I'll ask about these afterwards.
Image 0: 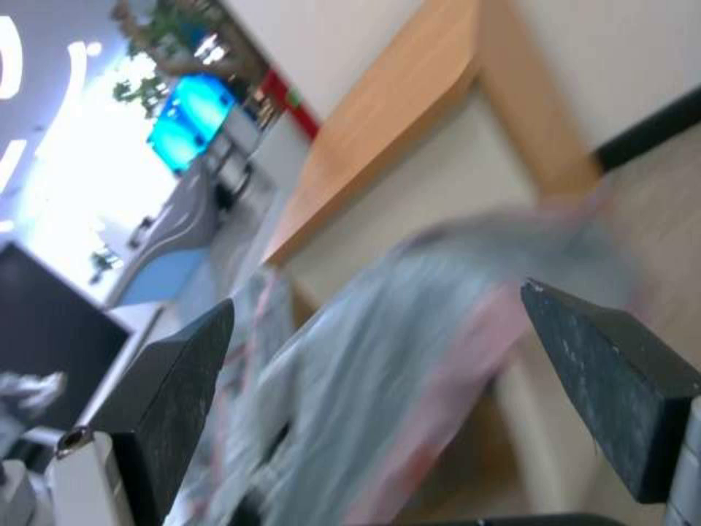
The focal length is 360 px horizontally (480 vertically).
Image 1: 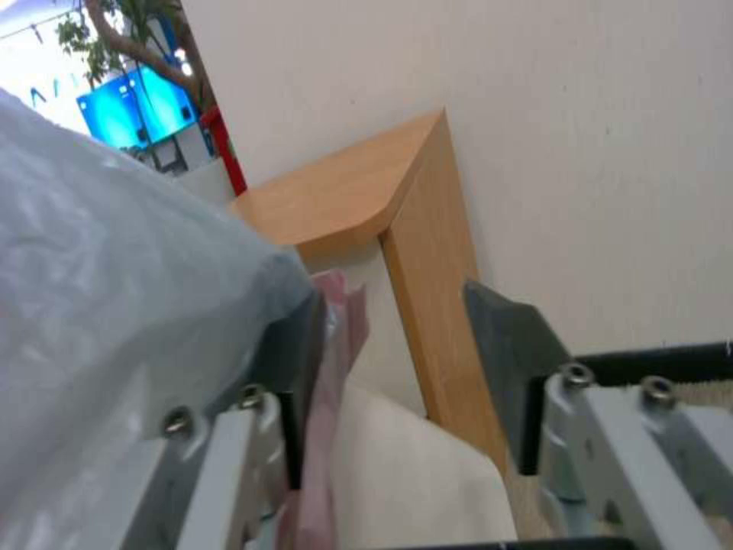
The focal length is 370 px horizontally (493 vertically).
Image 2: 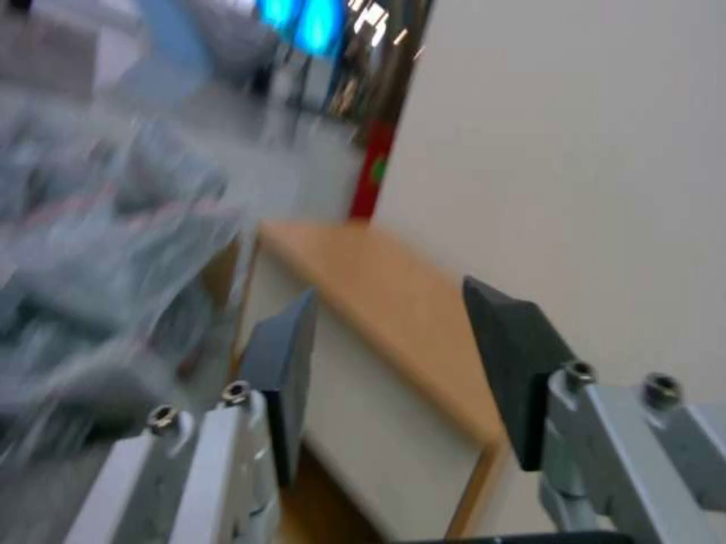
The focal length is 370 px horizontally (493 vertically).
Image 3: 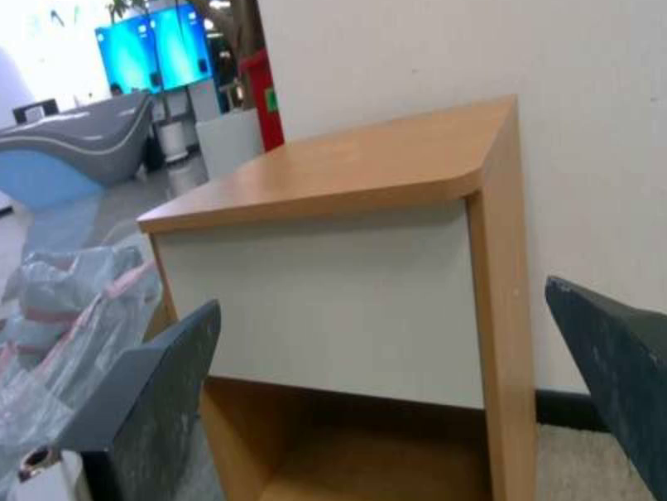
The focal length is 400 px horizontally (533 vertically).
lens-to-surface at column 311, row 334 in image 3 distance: 428 millimeters
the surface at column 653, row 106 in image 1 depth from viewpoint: 525 millimeters
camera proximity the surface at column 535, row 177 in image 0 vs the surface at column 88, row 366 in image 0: the surface at column 535, row 177 in image 0
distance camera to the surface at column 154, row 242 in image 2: 841 millimeters
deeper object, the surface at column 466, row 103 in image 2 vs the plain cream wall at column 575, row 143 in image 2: the surface at column 466, row 103 in image 2
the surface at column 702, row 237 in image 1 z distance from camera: 567 millimeters
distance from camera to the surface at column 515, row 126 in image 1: 584 millimeters
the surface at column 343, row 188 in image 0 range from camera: 447 millimeters
